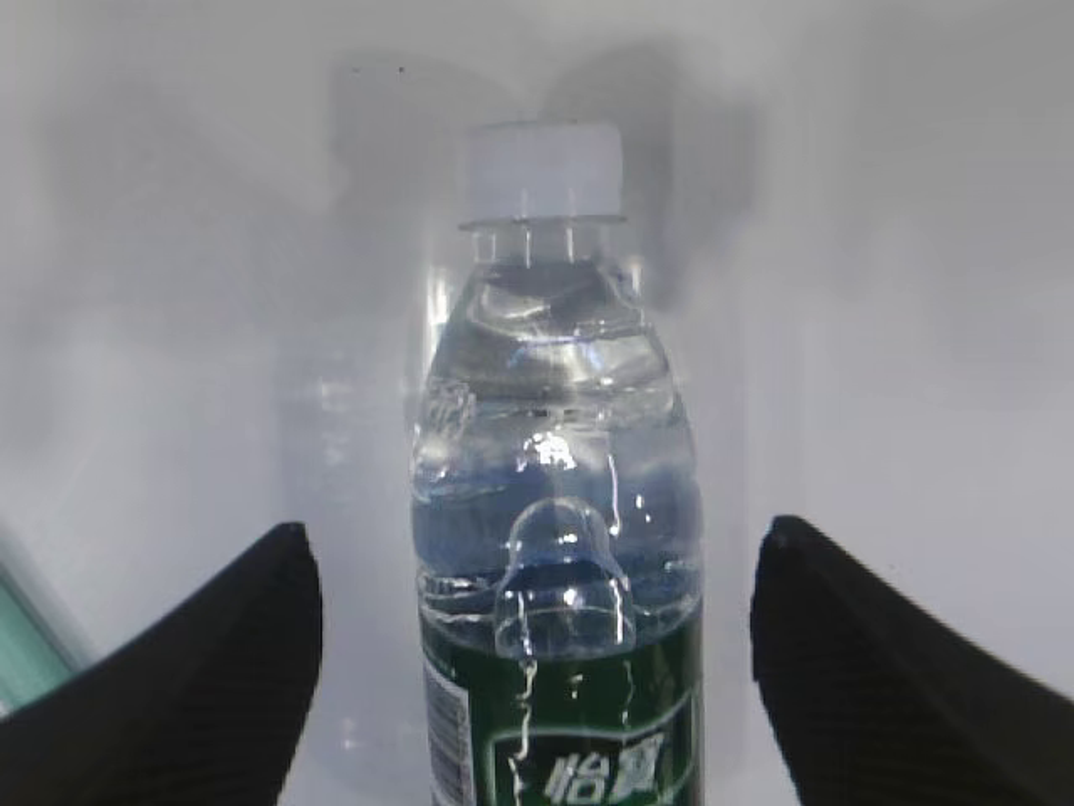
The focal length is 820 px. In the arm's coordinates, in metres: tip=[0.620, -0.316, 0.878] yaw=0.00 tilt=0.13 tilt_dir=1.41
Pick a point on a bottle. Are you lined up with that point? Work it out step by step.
Bottle: pixel (554, 435)
Where the gripper would land: (525, 452)
Offset right in the image ≈ 0.005 m
Offset up in the image ≈ 0.003 m
Image right, in the arm's axes = (cos(yaw), sin(yaw)) = (cos(0.00), sin(0.00)) = (1.000, 0.000)
Image up, in the arm's axes = (-sin(yaw), cos(yaw)) = (0.000, 1.000)
Move = offset right · image right + offset up · image up = 0.005 · (1.000, 0.000) + 0.003 · (0.000, 1.000) = (0.005, 0.003) m
New position = tip + move = (0.620, -0.316) + (0.005, 0.003) = (0.625, -0.313) m
Length of the move = √(0.005² + 0.003²) = 0.006 m
Lined up (within 0.02 m)? 0.006 < 0.02, so yes
